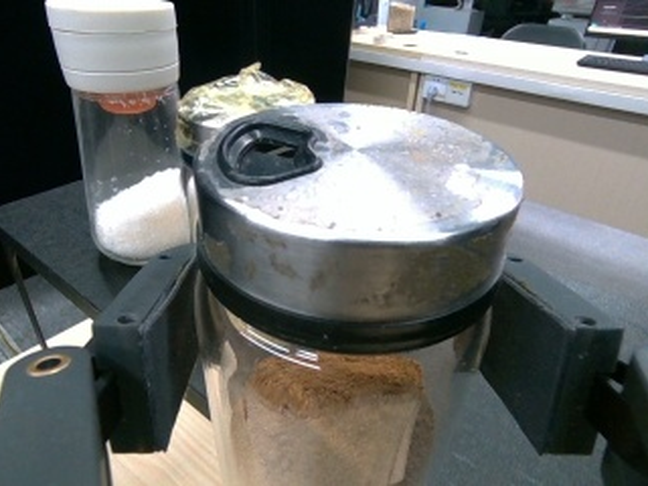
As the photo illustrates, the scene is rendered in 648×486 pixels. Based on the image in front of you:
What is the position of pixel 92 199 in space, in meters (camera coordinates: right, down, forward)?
(-0.129, -0.024, 0.235)

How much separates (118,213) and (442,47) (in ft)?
5.68

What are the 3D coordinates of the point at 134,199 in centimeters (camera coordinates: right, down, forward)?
(-10.2, -2.3, 23.0)

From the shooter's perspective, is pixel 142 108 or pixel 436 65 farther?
pixel 436 65

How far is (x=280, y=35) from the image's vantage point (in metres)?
1.23

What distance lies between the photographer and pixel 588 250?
199.2cm

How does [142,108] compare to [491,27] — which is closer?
[142,108]

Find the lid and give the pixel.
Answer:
(353, 191)

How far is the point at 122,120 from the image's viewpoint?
0.690ft

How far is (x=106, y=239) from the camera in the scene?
0.796 ft

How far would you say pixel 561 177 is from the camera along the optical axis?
58.47 inches

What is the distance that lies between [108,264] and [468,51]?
168.2 cm

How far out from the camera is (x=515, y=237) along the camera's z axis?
2037 millimetres

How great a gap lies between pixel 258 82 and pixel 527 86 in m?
1.47

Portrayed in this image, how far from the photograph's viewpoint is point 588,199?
1.47 m

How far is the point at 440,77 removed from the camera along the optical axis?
5.163ft

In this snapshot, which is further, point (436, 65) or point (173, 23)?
point (436, 65)

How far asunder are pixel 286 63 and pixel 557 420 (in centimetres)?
132.8
